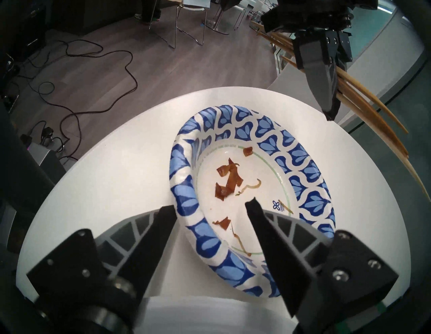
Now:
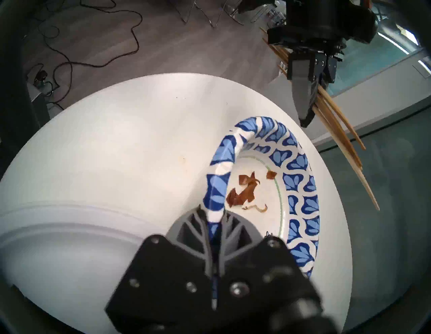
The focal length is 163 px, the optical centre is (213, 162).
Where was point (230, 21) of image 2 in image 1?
[215, 35]
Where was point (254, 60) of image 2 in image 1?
[249, 64]
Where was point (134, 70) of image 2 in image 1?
[139, 106]
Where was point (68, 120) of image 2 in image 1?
[74, 183]
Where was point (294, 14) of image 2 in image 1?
out of view
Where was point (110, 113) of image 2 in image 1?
[124, 161]
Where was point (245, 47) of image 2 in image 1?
[236, 55]
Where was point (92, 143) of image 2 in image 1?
[110, 205]
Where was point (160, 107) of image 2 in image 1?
hidden
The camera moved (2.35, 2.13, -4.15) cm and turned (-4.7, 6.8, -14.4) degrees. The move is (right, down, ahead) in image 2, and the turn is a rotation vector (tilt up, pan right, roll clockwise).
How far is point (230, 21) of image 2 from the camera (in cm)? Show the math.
Match in image 1: (215, 35)
Lens distortion: too large to triangulate
Depth by eye ≈ 243.8 cm
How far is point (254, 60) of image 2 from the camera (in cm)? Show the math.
Match in image 1: (249, 64)
Lens distortion: too large to triangulate
Depth by eye ≈ 240.2 cm
